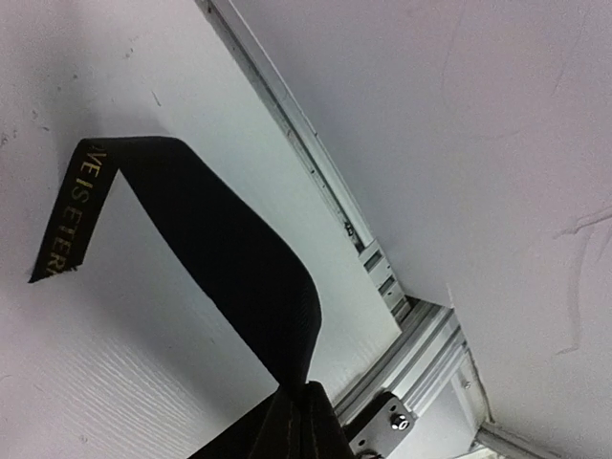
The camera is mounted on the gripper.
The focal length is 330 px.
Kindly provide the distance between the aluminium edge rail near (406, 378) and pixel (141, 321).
About 22.7 centimetres.

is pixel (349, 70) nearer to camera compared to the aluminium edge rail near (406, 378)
Yes.

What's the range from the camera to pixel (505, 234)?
About 16.1 centimetres.

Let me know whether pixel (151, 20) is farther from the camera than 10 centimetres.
Yes.

